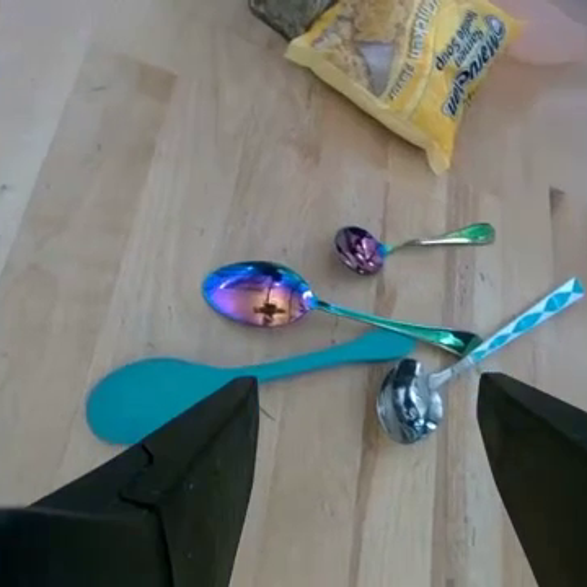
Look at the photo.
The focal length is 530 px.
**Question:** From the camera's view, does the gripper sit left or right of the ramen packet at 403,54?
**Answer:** left

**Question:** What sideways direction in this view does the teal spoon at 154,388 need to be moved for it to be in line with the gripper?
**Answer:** right

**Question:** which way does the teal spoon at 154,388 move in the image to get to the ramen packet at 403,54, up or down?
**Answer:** up

